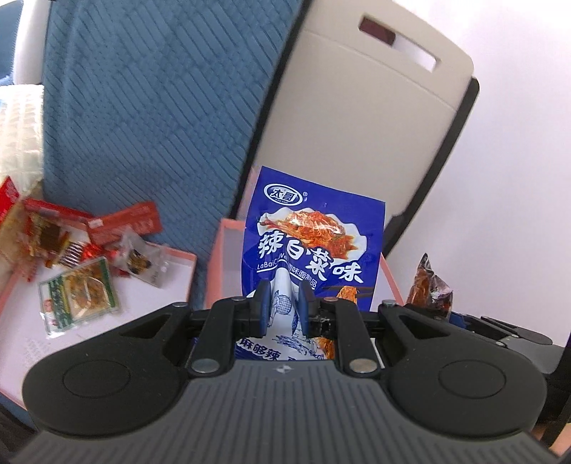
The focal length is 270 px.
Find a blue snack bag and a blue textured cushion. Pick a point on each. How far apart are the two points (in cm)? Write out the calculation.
Blue snack bag: pixel (308, 231), depth ≈ 19.3 cm
Blue textured cushion: pixel (155, 92), depth ≈ 28.8 cm
Gap across the image ≈ 25.3 cm
Depth gap = 28.8 − 19.3 = 9.5 cm
Total distance = √(gap across the image² + depth gap²) = √(25.3² + 9.5²) = 27.0 cm
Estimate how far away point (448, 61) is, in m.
0.32
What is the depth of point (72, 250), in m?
0.38
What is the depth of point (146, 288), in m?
0.40
